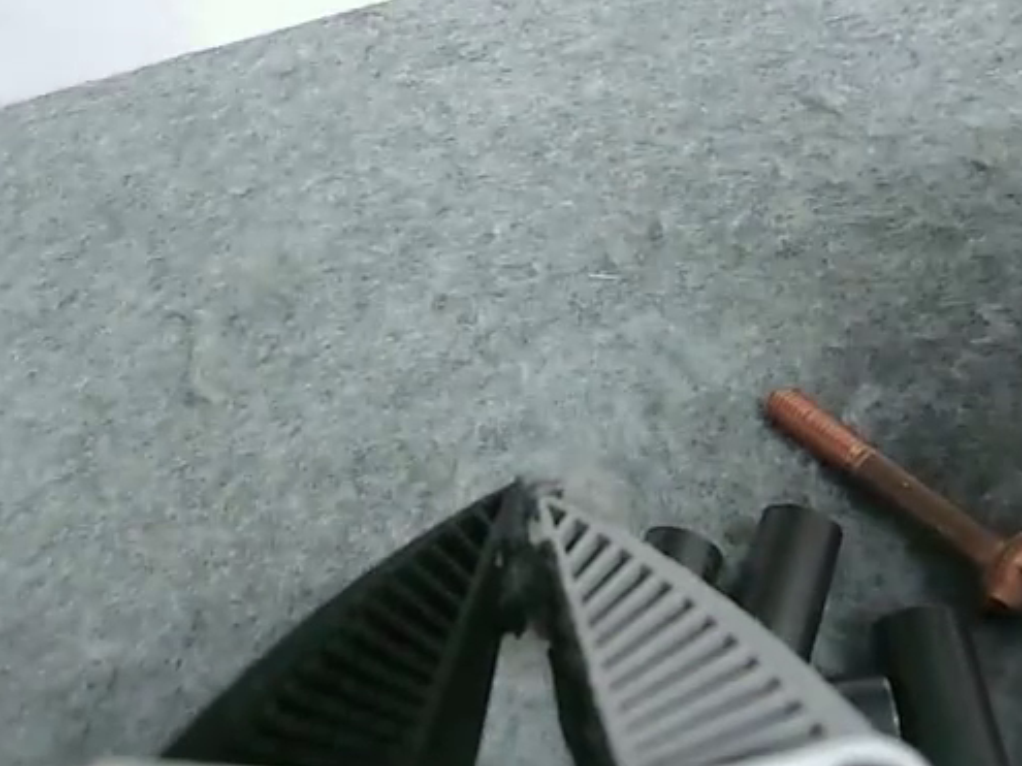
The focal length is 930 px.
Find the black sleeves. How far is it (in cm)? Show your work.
Location: (791, 577)
Edge pixels: (740, 565), (828, 589)
Size in pixels = √((828 - 740)² + (589 - 565)²) = 91 px
Actual size ≈ 1.8 cm
Depth = focal length · actual size / size in pixels = 930 · 1.8 / 91 = 18.4 cm
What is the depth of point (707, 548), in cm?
19.6
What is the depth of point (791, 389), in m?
0.23
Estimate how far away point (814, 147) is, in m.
0.30
